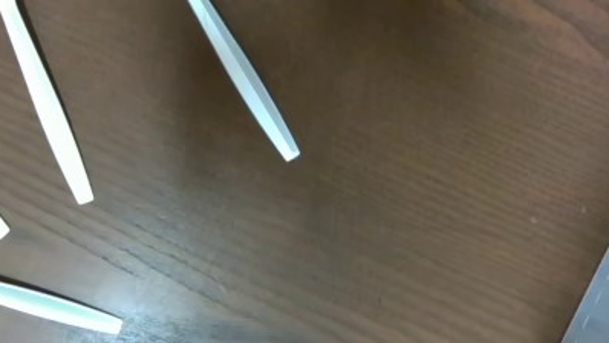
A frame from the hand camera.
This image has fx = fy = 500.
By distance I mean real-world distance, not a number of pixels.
Please compute the straight-line distance between the point at (x=603, y=307) and the point at (x=442, y=155).
=> 11.1 cm.
The point at (x=179, y=126) to the point at (x=504, y=16), how far?
=> 16.8 cm.
What depth would a depth sensor at the camera report for the point at (x=427, y=193)?
=> 25.9 cm.
